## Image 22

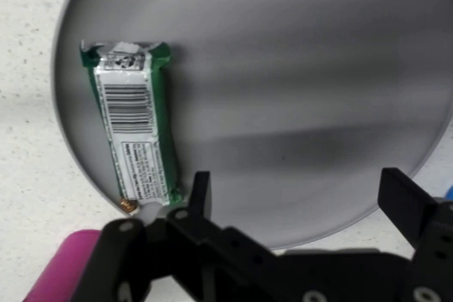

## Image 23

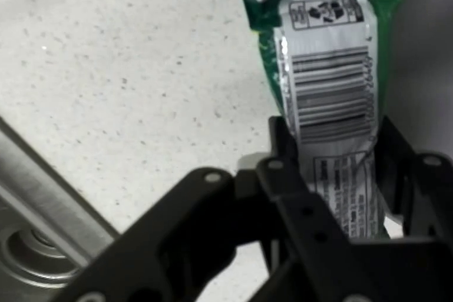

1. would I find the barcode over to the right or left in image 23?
right
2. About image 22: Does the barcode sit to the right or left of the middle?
left
